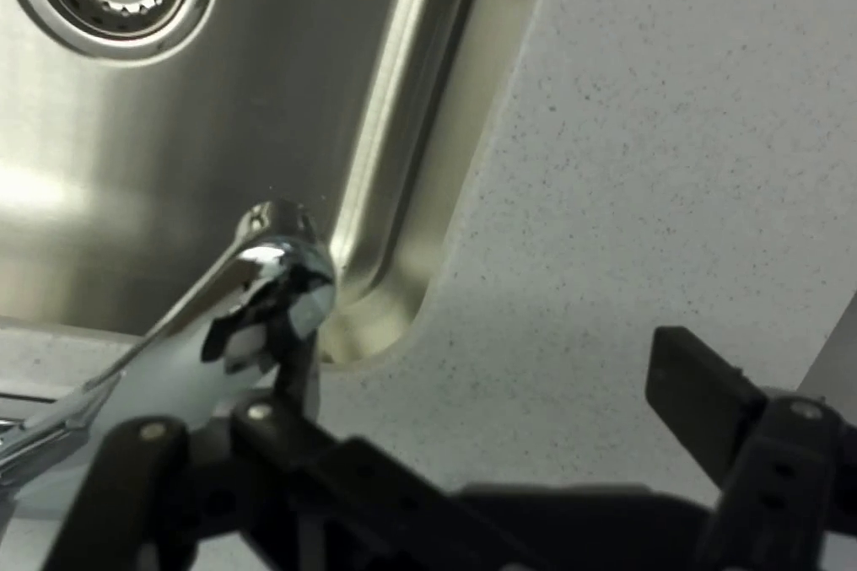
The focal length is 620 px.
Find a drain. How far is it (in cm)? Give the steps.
Position in the image: (123, 11)
Opposite edges: (29, 11), (206, 11)
Apparent size = 206 − 29 = 177 px
True size ≈ 10.1 cm
Depth = focal length × true size ÷ apparent size = 620 × 10.1 ÷ 177 = 35.4 cm
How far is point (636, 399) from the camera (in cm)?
36.1
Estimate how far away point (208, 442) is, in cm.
11.4
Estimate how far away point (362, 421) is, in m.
0.33
